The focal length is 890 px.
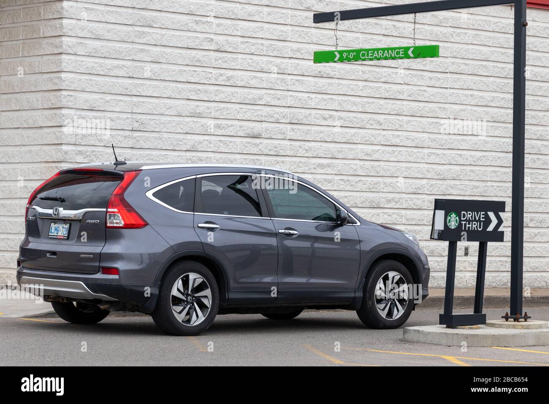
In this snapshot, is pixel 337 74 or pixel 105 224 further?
pixel 337 74

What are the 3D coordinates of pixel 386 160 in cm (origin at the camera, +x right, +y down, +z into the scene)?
(208, -76, 1642)

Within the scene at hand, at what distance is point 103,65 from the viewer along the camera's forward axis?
14016 mm

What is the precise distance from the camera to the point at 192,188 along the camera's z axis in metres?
9.45

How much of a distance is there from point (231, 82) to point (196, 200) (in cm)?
600

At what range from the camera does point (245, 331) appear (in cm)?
1019

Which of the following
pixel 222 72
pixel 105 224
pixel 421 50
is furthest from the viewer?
pixel 222 72

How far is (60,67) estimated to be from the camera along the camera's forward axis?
1370cm

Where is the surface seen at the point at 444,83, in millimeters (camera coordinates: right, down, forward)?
(3245, -2256, 16891)

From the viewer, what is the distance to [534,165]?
57.9 ft

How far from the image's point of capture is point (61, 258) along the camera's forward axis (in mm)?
9094

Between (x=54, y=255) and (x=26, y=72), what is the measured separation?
5863 mm

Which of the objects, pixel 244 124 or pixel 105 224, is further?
pixel 244 124

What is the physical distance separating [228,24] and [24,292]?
5.63 meters

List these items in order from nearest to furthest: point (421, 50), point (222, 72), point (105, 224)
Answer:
1. point (105, 224)
2. point (421, 50)
3. point (222, 72)

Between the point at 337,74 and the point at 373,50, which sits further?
the point at 337,74

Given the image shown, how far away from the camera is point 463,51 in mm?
17062

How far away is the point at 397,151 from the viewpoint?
16484 mm

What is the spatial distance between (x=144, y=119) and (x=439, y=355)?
293 inches

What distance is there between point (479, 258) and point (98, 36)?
7.18m

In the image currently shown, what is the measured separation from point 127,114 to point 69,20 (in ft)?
5.55

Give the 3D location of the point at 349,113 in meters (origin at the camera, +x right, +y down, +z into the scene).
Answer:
(1.37, -1.60, 16.09)

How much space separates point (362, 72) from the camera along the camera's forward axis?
16.2m
